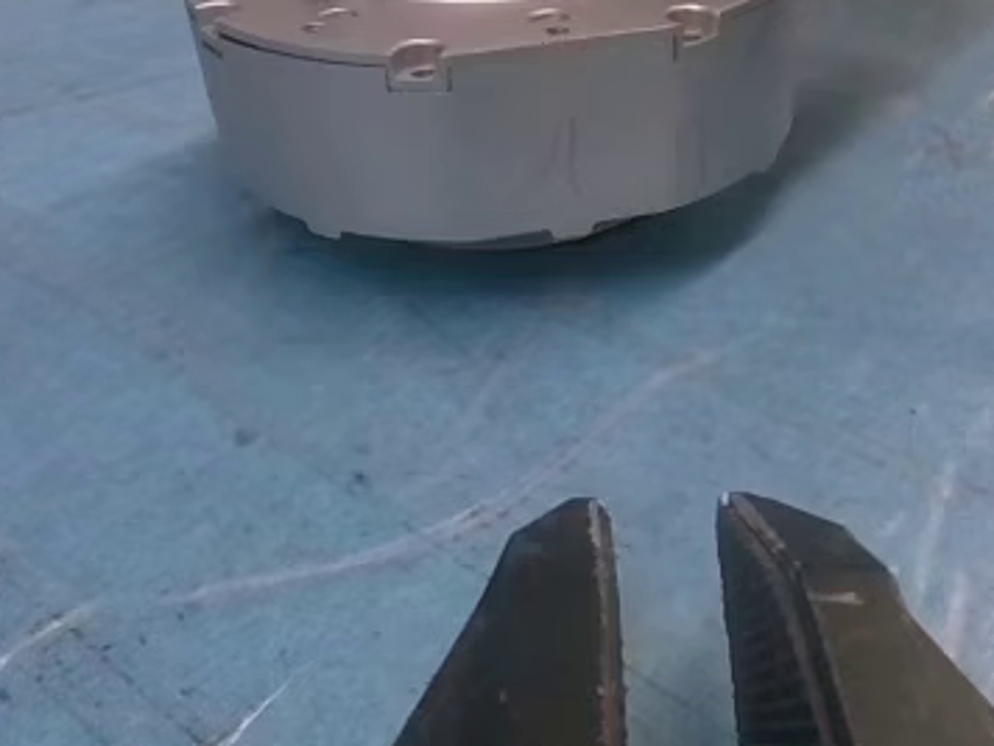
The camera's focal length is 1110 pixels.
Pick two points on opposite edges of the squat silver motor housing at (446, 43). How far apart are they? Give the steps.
Real span ≈ 8.5 cm
Endpoints: (196, 43), (797, 43)
Apparent span = 797 - 196 = 601 px
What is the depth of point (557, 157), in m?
0.145
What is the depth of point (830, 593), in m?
0.080
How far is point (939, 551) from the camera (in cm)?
12.5
